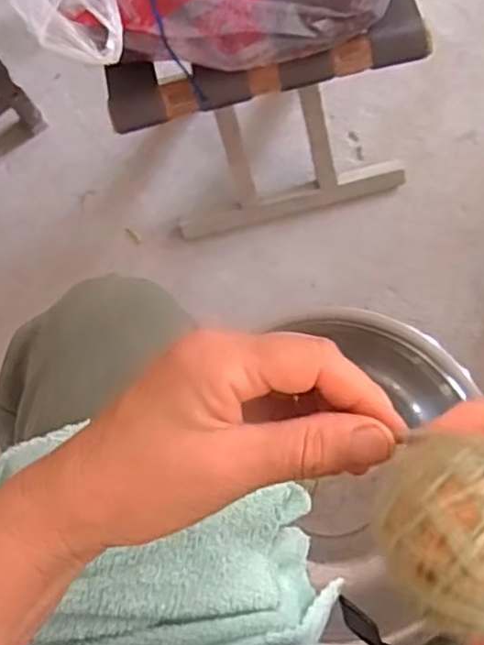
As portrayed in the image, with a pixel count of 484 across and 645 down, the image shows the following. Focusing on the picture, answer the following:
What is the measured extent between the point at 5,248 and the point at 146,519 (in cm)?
73.9

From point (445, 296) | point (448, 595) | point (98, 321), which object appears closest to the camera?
point (448, 595)

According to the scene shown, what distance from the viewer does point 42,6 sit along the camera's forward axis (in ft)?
1.564

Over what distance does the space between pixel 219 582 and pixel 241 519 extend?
3.5 cm

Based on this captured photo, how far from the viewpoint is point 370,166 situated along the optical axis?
864 millimetres

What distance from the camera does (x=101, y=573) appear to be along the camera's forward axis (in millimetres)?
347

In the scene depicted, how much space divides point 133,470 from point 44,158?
0.800 m

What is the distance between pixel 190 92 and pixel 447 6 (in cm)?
54.0

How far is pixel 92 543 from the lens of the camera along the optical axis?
9.22 inches

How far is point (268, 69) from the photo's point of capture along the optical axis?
1.880 ft

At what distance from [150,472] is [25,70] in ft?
3.025

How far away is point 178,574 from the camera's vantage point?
35.7cm

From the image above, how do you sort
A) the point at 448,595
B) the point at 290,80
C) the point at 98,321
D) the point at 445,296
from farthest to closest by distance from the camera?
1. the point at 445,296
2. the point at 290,80
3. the point at 98,321
4. the point at 448,595

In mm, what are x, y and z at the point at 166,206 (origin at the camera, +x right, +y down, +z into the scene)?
(-104, -159, 896)

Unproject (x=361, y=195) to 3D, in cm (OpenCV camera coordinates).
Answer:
(15.5, -16.5, 85.6)

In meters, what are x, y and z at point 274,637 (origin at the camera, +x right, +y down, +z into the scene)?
(0.018, 0.181, 0.391)

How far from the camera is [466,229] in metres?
0.843

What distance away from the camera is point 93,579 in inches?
13.64

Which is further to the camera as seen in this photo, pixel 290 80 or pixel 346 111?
pixel 346 111

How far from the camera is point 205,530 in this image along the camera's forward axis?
0.368 meters

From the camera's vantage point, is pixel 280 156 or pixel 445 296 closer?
pixel 445 296

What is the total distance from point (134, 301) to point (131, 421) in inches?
8.83
